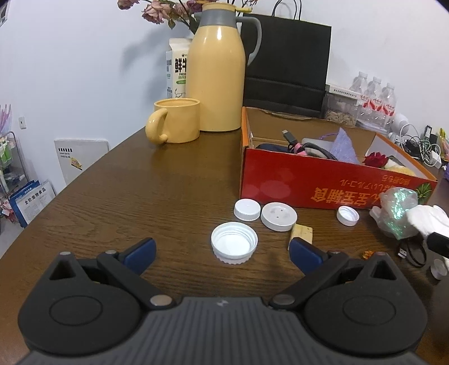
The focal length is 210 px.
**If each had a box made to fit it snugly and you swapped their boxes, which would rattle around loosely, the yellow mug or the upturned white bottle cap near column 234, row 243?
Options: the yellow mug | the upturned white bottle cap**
the upturned white bottle cap

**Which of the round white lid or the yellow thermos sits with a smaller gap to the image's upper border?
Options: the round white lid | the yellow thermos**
the yellow thermos

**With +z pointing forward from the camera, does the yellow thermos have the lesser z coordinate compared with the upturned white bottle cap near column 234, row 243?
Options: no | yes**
no

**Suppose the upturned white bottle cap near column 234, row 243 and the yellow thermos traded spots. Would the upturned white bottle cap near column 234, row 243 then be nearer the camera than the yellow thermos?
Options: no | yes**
no

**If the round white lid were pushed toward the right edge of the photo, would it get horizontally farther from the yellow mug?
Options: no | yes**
yes

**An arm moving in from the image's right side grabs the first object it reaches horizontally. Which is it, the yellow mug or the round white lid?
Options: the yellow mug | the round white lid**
the round white lid

